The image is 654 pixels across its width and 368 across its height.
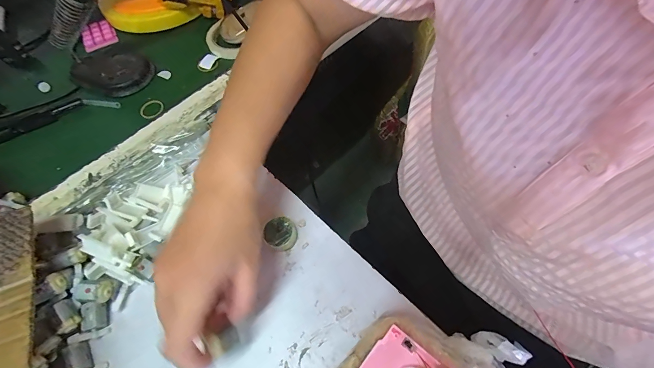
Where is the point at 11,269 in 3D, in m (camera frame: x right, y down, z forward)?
(-0.272, 0.074, 0.278)

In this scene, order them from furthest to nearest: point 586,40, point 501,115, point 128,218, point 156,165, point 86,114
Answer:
point 86,114 > point 156,165 > point 128,218 > point 501,115 > point 586,40

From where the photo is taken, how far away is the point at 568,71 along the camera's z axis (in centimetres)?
17.9

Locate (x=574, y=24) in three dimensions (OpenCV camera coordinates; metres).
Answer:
(0.125, -0.081, 0.162)

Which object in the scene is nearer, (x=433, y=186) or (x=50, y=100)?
(x=433, y=186)

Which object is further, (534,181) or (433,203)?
(433,203)

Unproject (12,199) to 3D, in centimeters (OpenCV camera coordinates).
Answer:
(-35.5, 1.8, 36.4)

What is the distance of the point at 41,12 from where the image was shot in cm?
59.5

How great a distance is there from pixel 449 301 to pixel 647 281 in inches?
8.98

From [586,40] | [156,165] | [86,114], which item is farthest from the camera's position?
[86,114]

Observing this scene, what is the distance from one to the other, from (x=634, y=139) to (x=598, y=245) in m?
0.07

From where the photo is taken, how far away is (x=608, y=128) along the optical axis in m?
0.18

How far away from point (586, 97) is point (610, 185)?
0.05 metres

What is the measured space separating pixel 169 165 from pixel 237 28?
241 millimetres

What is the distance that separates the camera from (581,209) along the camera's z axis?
0.669 feet

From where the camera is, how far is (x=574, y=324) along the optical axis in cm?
29.5

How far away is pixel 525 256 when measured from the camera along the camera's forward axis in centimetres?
25.3

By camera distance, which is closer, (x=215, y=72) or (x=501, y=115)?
(x=501, y=115)

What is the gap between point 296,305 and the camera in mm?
310

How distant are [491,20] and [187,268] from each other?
246mm

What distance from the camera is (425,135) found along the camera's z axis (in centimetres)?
35.1

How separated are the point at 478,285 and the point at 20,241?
1.427 feet

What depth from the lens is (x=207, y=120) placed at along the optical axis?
41.7cm
